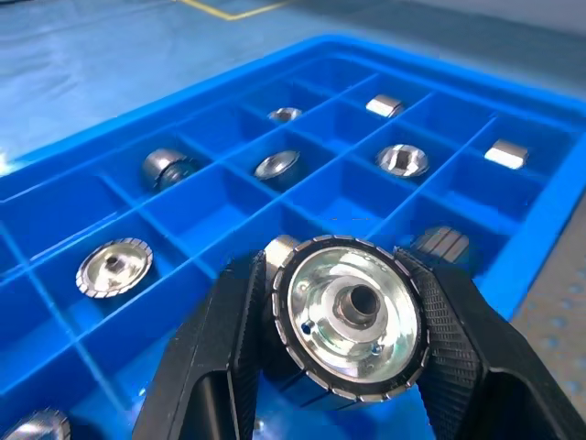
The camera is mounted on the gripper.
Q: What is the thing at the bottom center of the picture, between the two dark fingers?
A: It is a round metal part, like a roller, with a shiny silver face, a hole in the middle and a dark ridged rim.
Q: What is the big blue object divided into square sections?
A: A compartmented plastic tray
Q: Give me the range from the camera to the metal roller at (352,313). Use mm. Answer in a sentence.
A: It's about 74 mm away.
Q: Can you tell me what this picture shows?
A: A black gripper holds a round metal part above a blue divided tray that has more metal parts sitting in some of its compartments.
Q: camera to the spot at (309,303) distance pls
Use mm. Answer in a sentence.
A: It's about 77 mm away.
